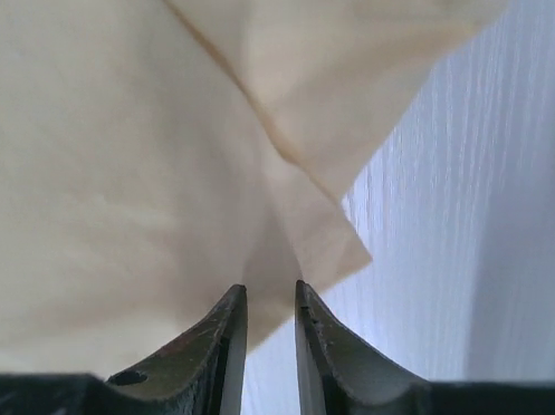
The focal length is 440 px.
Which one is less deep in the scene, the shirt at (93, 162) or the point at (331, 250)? shirt at (93, 162)
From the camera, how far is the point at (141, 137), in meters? 0.140
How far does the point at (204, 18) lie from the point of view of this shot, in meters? 0.128
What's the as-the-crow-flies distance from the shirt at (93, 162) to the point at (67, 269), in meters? 0.043
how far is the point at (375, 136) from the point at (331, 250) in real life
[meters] 0.045
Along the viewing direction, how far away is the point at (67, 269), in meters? 0.157
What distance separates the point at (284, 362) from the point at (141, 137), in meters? 0.112
